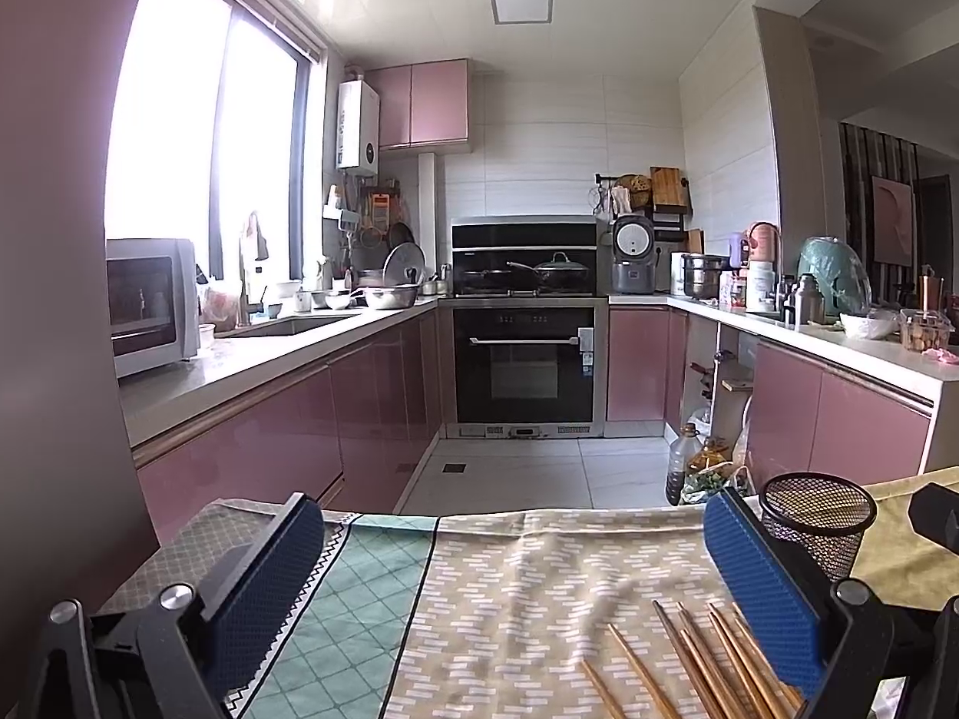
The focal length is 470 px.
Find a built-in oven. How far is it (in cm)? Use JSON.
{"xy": [530, 359], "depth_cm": 257.7}
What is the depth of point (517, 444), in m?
2.59
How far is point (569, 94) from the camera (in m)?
2.78
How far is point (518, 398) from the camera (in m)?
2.63
